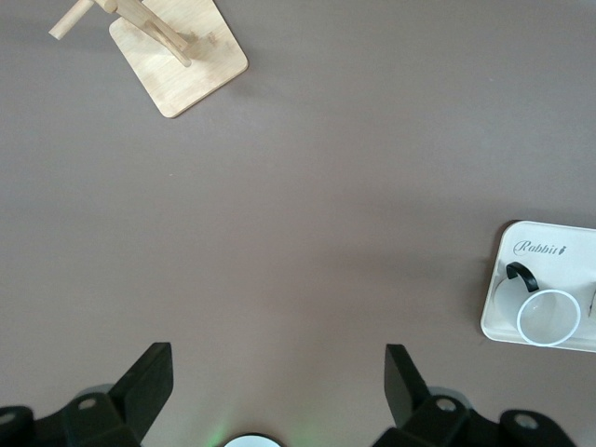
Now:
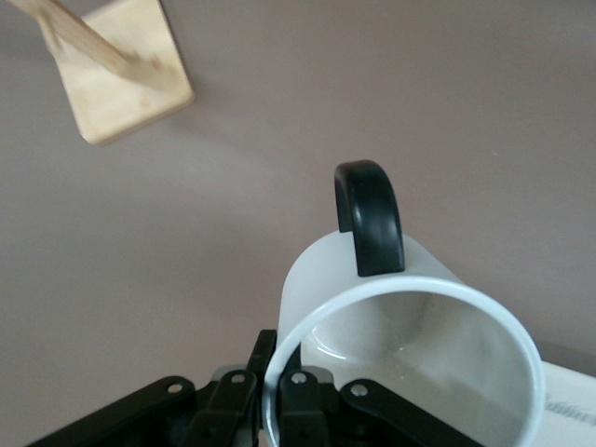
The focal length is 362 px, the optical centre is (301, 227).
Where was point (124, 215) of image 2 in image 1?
[210, 171]
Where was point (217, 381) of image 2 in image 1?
on the gripper
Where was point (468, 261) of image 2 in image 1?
[474, 162]
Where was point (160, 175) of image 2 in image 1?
[233, 134]
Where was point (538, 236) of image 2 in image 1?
[521, 136]
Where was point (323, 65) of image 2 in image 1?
[352, 23]
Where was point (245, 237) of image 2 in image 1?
[311, 172]
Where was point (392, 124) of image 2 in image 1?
[412, 66]
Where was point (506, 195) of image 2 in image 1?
[498, 110]
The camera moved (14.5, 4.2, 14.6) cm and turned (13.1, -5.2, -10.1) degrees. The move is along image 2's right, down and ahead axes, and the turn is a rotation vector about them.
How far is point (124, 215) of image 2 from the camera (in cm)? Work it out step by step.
In image 1: (210, 171)
Lens distortion: small
With the camera's turn undone = (210, 171) rotated by (-13.1, 5.2, 10.1) degrees = (249, 242)
Parallax in x = 249 − 124 = 125 px
Pixels from centre = 249 − 301 = -52 px
Depth = (focal length × move right − pixels from centre × move ahead) / parallax = (362 × 14.5 − (-52) × 14.6) / 125 = (5249 − (-759.2)) / 125 = 6008.2 / 125 = 48.1 cm
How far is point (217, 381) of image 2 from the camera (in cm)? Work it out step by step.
In image 1: it moves with the camera, so can't triangulate
Estimated depth ≈ 12.3 cm
